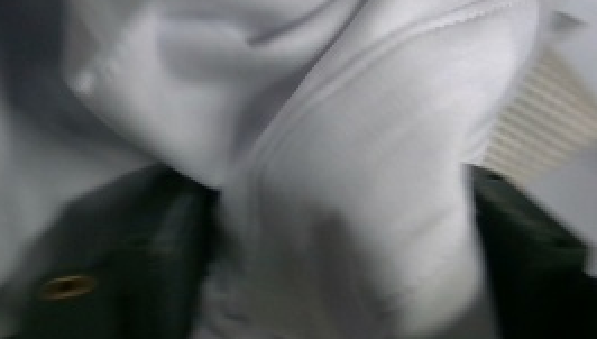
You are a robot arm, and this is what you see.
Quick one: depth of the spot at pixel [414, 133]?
Around 8.1 centimetres.
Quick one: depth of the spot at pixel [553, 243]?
Around 7.2 centimetres.
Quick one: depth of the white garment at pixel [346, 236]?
Around 7.9 centimetres.
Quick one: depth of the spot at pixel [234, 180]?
Around 8.9 centimetres.
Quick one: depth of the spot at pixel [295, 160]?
Around 8.2 centimetres.
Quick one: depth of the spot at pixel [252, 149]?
Around 8.5 centimetres.
